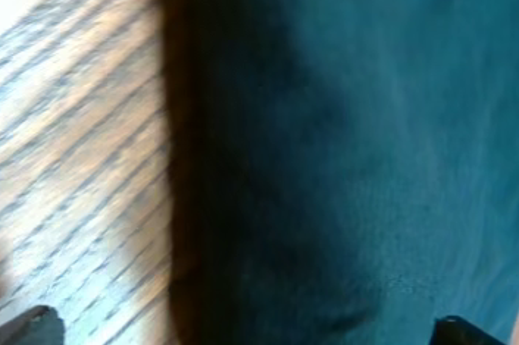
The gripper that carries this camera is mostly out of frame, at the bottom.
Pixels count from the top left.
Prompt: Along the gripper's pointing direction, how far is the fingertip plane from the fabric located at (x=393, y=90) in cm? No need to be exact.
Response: Roughly 5 centimeters.

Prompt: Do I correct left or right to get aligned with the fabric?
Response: Right.

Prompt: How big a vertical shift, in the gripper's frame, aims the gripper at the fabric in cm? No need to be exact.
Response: Up: 3 centimeters.

